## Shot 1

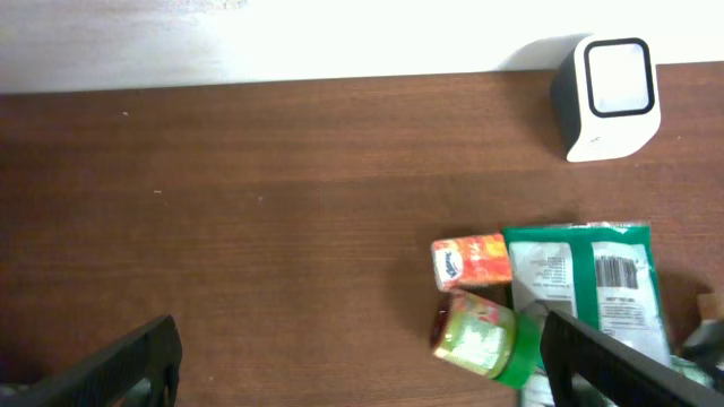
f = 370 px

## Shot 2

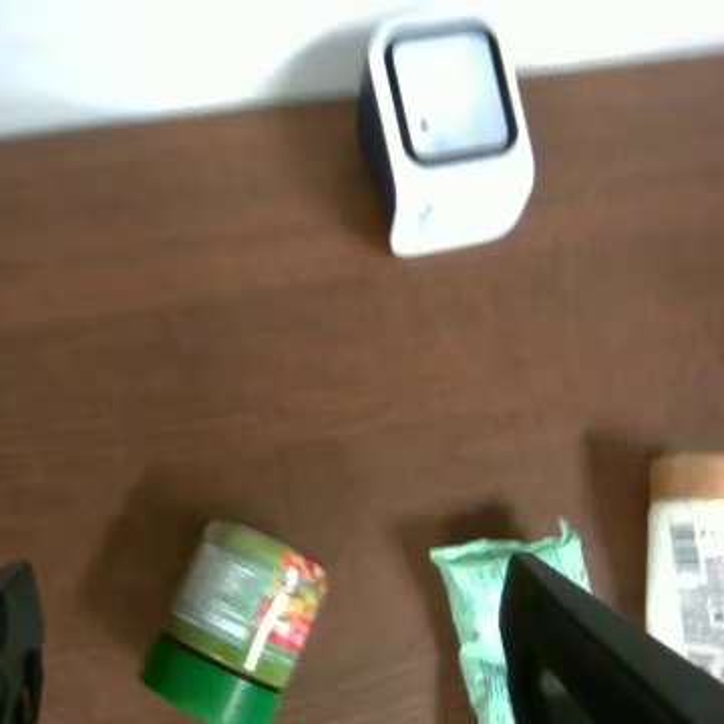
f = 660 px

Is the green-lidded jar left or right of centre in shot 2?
left

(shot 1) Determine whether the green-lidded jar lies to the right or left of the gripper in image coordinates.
right

